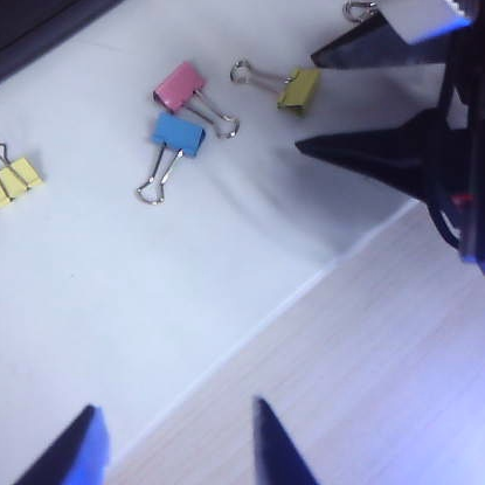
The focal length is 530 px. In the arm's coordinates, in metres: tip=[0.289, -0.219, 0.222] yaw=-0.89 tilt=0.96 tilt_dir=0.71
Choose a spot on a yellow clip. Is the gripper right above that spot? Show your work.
Yellow clip: pixel (297, 89)
Where the gripper would land: (227, 450)
Error right in the image ~ 0.038 m
Error up in the image ~ 0.179 m
Image right, in the arm's axes = (cos(yaw), sin(yaw)) = (cos(-0.89), sin(-0.89)) = (0.629, -0.777)
Image up, in the arm's axes = (-sin(yaw), cos(yaw)) = (0.777, 0.629)
Move = error right * image right + error up * image up = 0.038 * (0.629, -0.777) + 0.179 * (0.777, 0.629) = (0.163, 0.083) m
New position = tip + move = (0.289, -0.219) + (0.163, 0.083) = (0.452, -0.136) m
Distance to move = sqrt(0.163**2 + 0.083**2) = 0.183 m
Lined up (within 0.02 m)? 0.183 >= 0.02, so no
